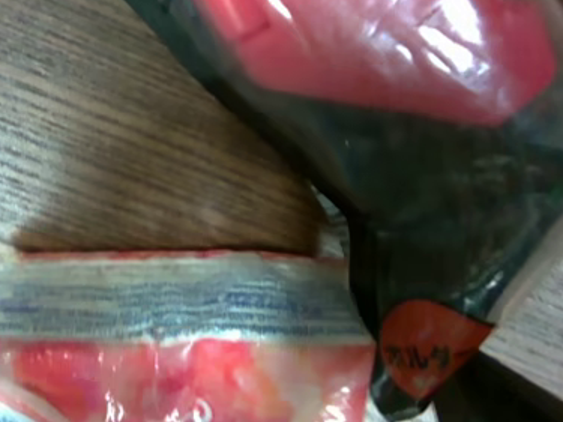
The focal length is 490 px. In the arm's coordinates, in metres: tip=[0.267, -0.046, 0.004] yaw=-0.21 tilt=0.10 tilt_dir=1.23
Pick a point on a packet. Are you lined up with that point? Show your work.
Packet: at (146, 356)
Going straight down, the gripper lands at: (210, 364)
Gap right in the picture ≈ -0.010 m
Gap up in the picture ≈ 0.016 m
Picture right, in the arm's axes = (cos(yaw), sin(yaw)) = (cos(-0.21), sin(-0.21)) = (0.978, -0.208)
Picture up, in the arm's axes = (-sin(yaw), cos(yaw)) = (0.208, 0.978)
Move = gap right * picture right + gap up * picture up = -0.010 * (0.978, -0.208) + 0.016 * (0.208, 0.978) = (-0.006, 0.018) m
Target = tip + move = (0.267, -0.046) + (-0.006, 0.018) = (0.261, -0.028) m
Distance to move = sqrt((-0.006)^2 + 0.018^2) = 0.019 m
Lined up (within 0.02 m)? 0.019 < 0.02, so yes
